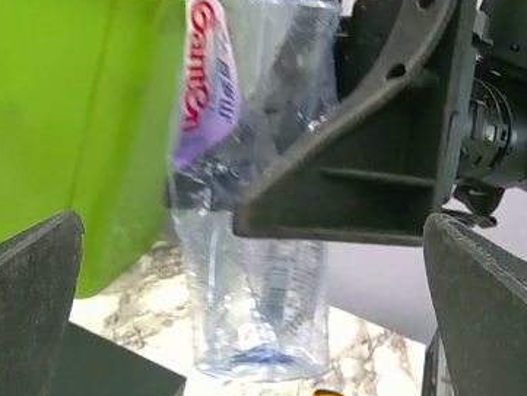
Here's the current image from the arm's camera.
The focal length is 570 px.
Question: With the gripper at the image centre, which of its sides is less likely to bump the bin at column 57, row 51, right or left?
Answer: right

Question: Someone sees this photo reflected in a mirror. Which half, left or right, should they look at to find the part of the bin at column 57, row 51?
Answer: right

